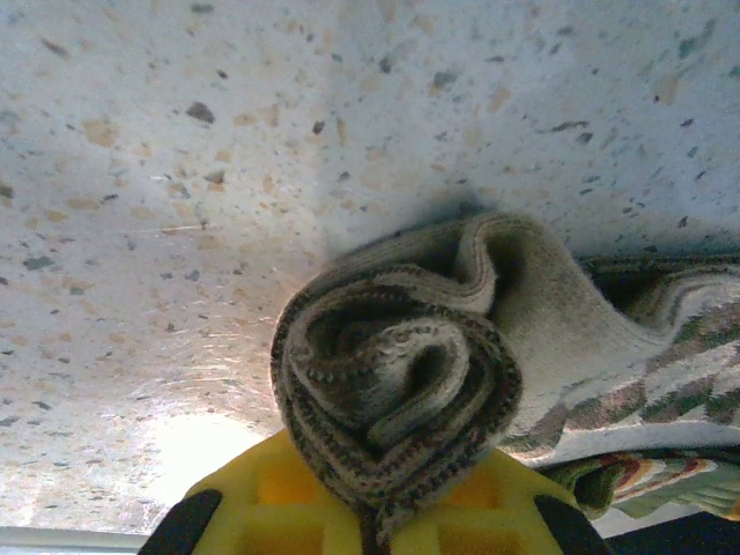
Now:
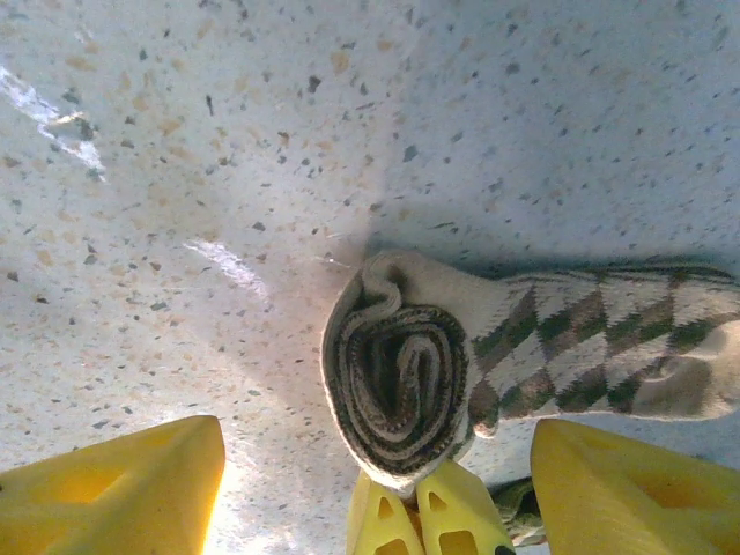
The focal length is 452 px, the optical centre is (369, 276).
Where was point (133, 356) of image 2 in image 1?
[23, 338]
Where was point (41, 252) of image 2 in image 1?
out of view
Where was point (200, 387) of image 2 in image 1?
[149, 378]
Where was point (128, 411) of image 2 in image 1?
[45, 406]
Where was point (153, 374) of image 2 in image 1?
[66, 361]
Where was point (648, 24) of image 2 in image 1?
out of view
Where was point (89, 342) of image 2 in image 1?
out of view
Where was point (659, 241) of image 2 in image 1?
out of view
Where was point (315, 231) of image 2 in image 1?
[318, 128]
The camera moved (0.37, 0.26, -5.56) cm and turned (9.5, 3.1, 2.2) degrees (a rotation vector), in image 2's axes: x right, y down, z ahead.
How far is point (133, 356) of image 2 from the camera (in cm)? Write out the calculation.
Match in image 1: (23, 338)
Lens distortion: small
Corrected for the turn = (23, 338) rotated by (-9.5, -3.1, -2.2) degrees = (-29, 437)
Disparity in x = -29 - 133 = -162 px
Pixels from centre = -29 - 369 = -398 px
Depth = (focal length * move right - pixels from centre * move ahead) / disparity = (452 * 0.37 - (-398) * (-5.56)) / (-162) = (167.24 - 2212.88) / (-162) = -2045.64 / (-162) = 12.6 cm
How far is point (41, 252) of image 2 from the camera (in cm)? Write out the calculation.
Match in image 1: out of view, so can't triangulate
Estimated depth ~ 9.9 cm
